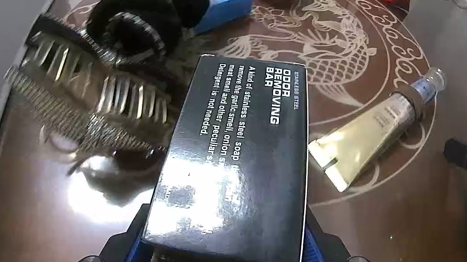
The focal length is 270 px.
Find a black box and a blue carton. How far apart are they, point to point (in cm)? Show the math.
Black box: at (236, 157), depth ~ 10.6 cm
Blue carton: at (227, 4), depth ~ 19.7 cm
Gap across the image ~ 11.4 cm
Depth gap = 19.7 - 10.6 = 9.1 cm
Straight-line distance = sqrt(gap across the image**2 + depth gap**2) = sqrt(11.4**2 + 9.1**2) = 14.6 cm
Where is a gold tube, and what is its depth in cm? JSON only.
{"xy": [366, 128], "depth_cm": 14.9}
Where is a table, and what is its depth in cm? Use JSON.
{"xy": [384, 223], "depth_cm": 13.1}
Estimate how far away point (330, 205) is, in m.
0.136
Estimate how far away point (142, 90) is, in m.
0.135
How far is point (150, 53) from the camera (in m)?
0.136
